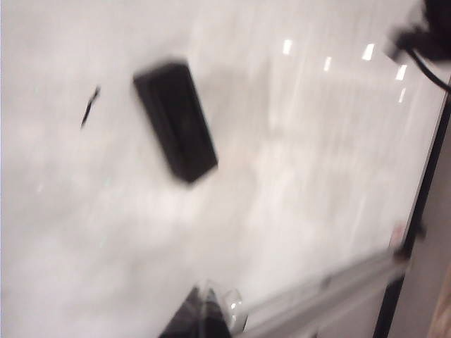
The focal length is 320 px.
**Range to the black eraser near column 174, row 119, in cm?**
31.7 cm

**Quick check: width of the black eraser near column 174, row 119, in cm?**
5.4 cm

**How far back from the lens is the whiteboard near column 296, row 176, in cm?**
52.7 cm

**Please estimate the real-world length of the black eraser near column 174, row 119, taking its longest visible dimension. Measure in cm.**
12.6 cm

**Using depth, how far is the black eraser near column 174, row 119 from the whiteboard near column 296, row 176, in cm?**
27.3 cm

